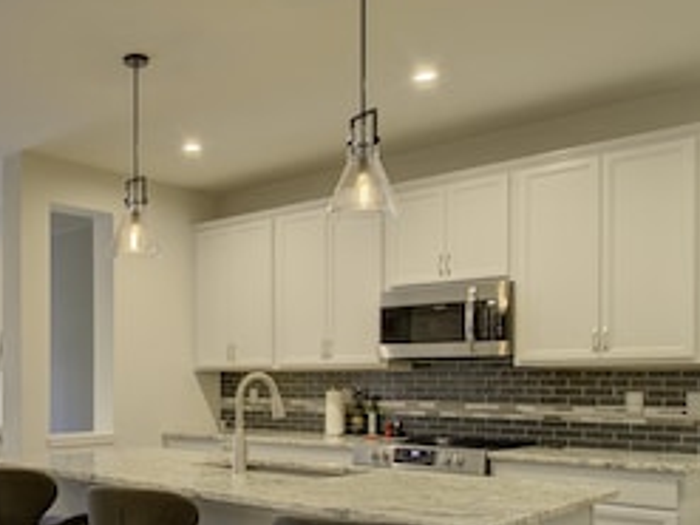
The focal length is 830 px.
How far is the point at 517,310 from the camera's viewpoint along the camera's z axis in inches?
186

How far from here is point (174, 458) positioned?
346 cm

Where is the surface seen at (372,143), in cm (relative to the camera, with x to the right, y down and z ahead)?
(5, -38, 295)

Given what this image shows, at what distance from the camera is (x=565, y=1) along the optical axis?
3526mm

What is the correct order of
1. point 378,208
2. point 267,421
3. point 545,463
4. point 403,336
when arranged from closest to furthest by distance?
1. point 378,208
2. point 545,463
3. point 403,336
4. point 267,421

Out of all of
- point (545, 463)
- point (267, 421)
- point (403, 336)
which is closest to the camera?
point (545, 463)

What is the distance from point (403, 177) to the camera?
17.9 feet

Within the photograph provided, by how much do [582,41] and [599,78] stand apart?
1.72 feet

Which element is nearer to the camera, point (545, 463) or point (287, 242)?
point (545, 463)

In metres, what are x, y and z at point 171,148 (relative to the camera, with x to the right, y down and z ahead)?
(-1.09, -0.68, 5.04)

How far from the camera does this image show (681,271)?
4.35 m

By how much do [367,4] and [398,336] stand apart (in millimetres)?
2157

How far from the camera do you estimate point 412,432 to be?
5.32m

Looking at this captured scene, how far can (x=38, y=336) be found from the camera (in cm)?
464

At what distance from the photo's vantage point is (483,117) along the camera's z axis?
4.88 metres

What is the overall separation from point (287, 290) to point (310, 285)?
17cm

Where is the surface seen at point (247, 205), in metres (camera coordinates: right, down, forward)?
(-0.76, -0.40, 6.16)

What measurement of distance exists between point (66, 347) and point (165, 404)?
202 cm

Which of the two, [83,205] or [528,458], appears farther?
[83,205]

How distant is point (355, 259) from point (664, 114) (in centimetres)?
170

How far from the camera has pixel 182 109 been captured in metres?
4.34

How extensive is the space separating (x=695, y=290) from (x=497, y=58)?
4.61ft

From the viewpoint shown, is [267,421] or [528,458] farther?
[267,421]
